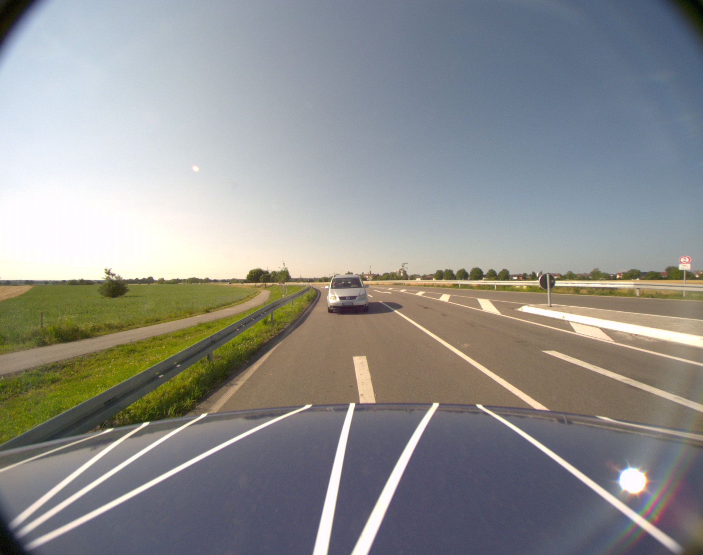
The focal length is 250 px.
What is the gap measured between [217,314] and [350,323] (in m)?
17.6

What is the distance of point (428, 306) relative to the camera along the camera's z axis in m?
12.3

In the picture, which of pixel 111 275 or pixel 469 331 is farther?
pixel 111 275

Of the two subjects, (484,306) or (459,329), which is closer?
(459,329)

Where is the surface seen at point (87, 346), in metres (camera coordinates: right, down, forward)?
(-10.48, 2.61, 9.73)

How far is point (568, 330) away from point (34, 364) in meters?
15.3

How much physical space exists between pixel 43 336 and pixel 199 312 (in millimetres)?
12367

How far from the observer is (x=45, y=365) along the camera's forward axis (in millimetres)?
7174

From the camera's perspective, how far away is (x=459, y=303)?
12885 millimetres

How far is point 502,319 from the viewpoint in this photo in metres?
8.47

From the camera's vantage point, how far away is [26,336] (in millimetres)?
10681

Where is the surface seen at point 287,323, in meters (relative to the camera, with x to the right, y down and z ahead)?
(-2.39, 1.58, 8.97)

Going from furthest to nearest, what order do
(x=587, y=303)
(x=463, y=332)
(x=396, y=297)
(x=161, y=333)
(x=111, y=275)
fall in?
(x=111, y=275) > (x=396, y=297) > (x=161, y=333) > (x=587, y=303) > (x=463, y=332)

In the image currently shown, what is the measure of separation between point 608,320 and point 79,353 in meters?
16.8

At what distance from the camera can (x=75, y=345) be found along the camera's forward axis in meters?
9.98

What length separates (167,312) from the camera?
71.2ft

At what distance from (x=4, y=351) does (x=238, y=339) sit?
10902 mm

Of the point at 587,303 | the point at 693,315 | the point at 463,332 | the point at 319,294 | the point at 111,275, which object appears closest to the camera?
the point at 463,332

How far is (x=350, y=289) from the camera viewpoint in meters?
12.0

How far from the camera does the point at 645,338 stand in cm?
550

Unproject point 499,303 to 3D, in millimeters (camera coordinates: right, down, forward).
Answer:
(7419, 1191, 12479)

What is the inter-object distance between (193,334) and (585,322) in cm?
1554

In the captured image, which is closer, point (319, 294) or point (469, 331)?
point (469, 331)
